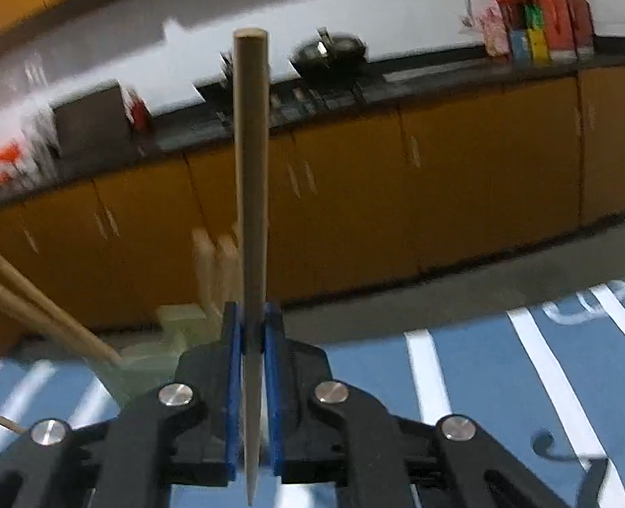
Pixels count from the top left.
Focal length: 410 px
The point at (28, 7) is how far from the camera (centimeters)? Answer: Around 119.0cm.
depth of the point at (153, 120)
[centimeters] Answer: The depth is 180.1cm.
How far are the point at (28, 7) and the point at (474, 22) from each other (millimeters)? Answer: Around 2072mm.
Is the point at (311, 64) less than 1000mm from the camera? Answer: Nope.
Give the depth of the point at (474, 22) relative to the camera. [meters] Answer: 1.678m.
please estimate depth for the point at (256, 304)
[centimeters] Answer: The camera is 10.6cm from the point at (256, 304).
